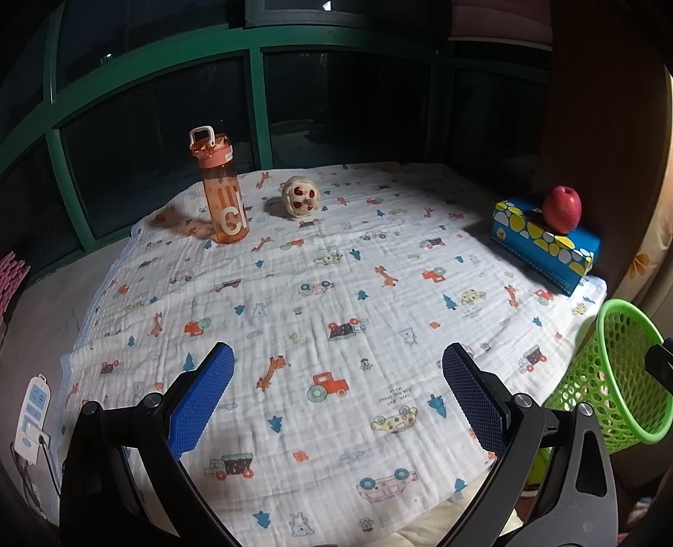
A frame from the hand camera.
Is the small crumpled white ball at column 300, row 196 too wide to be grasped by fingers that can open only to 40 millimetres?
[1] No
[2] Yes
[2]
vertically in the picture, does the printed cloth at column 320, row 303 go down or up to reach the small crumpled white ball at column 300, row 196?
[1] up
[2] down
[1]
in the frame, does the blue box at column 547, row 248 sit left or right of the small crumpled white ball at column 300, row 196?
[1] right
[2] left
[1]
